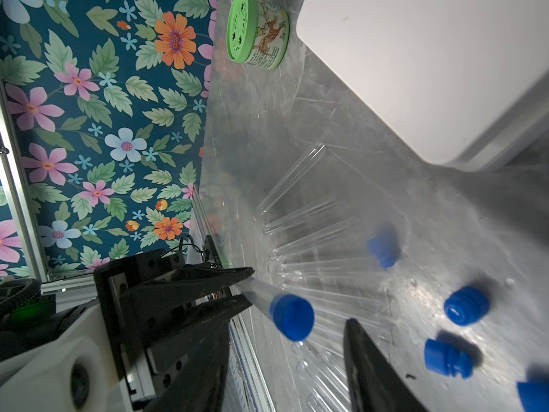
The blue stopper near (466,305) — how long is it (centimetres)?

2.1 centimetres

